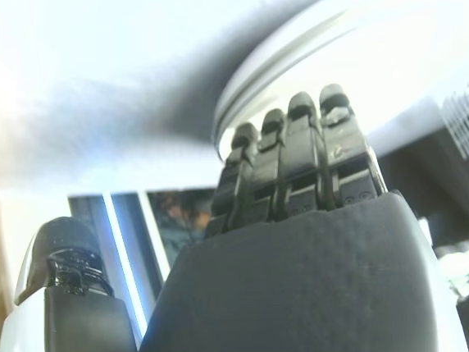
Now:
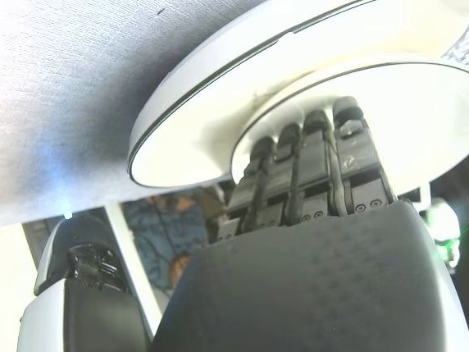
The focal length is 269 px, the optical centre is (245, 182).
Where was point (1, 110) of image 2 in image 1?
[115, 61]
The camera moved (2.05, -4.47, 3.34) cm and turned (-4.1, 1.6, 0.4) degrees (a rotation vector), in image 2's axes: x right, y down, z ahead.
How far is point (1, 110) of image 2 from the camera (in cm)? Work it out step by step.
Same point in image 1: (115, 61)
Lens distortion: small
With the camera's turn undone = (115, 61) rotated by (4.1, -1.6, -0.4) degrees = (100, 36)
Disparity in x = 100 - 1 = 99 px
Pixels from centre = 100 - 245 = -145 px
Depth = (focal length · move right - pixels from centre · move ahead) / disparity = (269 · 2.05 - (-145) · 3.34) / 99 = (551.45 - (-484.3)) / 99 = 1035.75 / 99 = 10.5 cm
